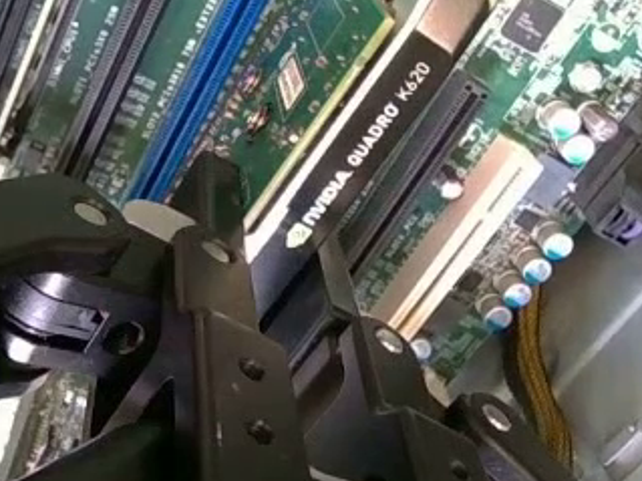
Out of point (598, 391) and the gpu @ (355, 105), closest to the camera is the gpu @ (355, 105).
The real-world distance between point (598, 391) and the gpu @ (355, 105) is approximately 12.0 cm.
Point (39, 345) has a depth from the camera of 10.5 cm.
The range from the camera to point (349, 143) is 13.6 cm.
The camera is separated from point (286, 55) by 16.5 cm.
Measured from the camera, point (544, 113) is 21.3 cm away.
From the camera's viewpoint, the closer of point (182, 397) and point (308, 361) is point (182, 397).
